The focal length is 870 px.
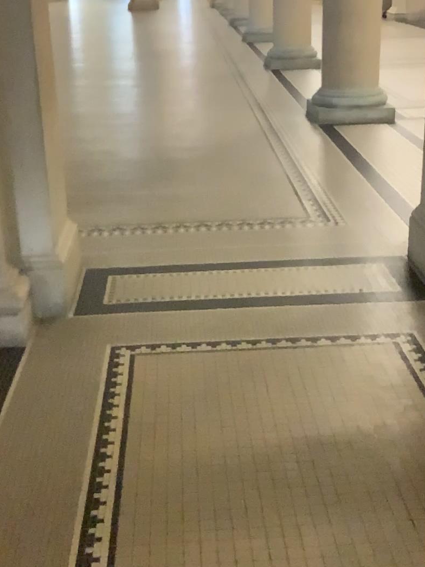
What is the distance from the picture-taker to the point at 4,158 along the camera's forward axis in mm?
3514

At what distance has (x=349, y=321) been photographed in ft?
11.9

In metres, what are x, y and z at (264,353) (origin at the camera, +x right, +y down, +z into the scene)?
(0.20, 0.27, 3.36)

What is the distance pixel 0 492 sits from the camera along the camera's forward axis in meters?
2.54

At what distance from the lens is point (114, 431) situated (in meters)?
2.84

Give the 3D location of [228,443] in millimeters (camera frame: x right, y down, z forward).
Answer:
(50, 503, 2754)

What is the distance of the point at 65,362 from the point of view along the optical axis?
3.35 meters

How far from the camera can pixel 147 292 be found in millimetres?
3976

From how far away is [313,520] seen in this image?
93.2 inches

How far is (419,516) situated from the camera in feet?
7.75

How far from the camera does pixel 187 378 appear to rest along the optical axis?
3188 millimetres

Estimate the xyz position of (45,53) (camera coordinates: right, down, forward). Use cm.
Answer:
(-73, -101, 378)
